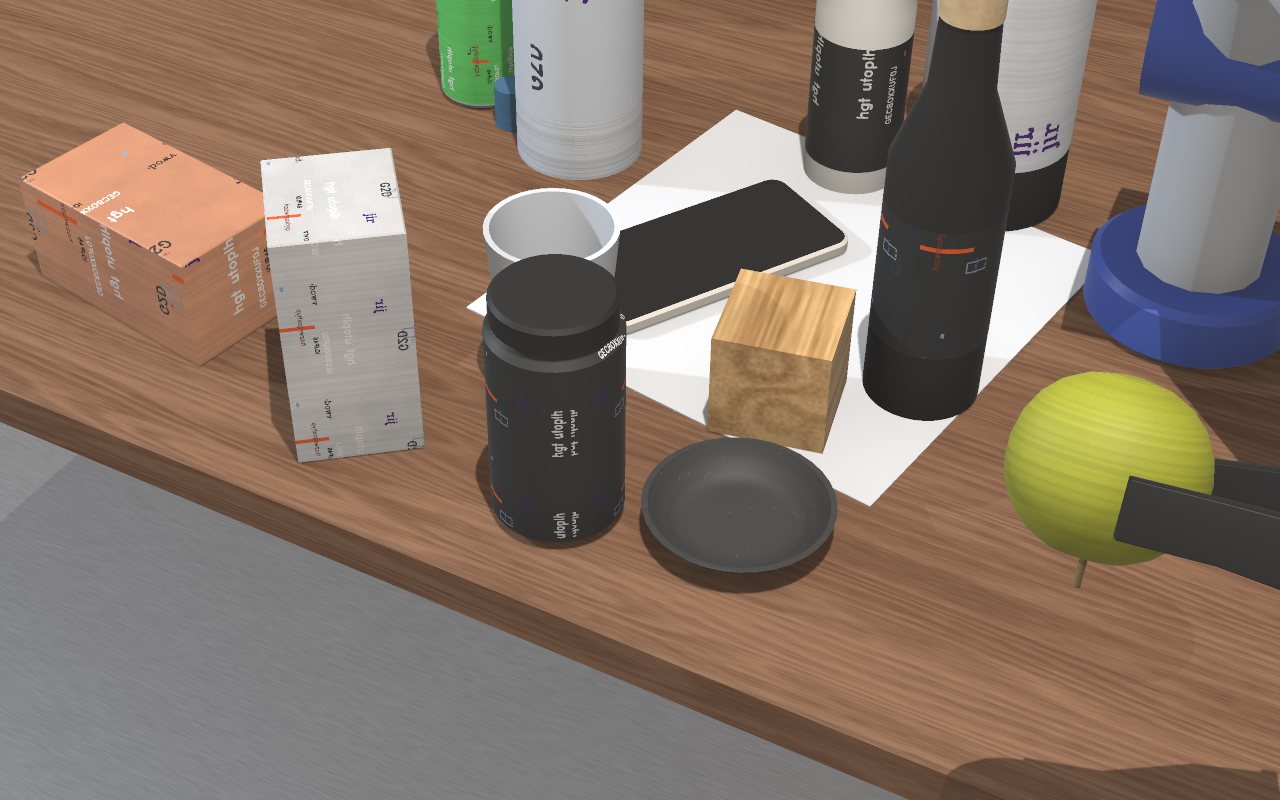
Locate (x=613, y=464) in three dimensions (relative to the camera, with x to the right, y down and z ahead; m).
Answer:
(-0.012, 0.030, 0.860)

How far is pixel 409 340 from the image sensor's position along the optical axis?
0.885 metres

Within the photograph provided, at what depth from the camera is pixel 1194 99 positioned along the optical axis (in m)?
0.912

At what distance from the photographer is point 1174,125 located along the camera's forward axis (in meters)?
0.939

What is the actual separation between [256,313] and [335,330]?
0.138 m

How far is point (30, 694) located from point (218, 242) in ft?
3.550

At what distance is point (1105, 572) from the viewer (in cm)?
87.0

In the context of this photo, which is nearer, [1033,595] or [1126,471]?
[1126,471]

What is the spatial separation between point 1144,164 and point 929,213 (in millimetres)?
320

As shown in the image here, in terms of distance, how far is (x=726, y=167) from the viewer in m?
1.125

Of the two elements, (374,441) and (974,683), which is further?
(374,441)

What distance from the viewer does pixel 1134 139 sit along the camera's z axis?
3.791ft

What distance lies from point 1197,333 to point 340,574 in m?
1.235

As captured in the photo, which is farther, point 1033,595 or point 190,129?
point 190,129

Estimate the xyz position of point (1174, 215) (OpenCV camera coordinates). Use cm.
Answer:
(27.4, -9.5, 95.9)

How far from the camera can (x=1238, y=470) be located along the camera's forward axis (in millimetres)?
624

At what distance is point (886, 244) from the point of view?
2.957ft
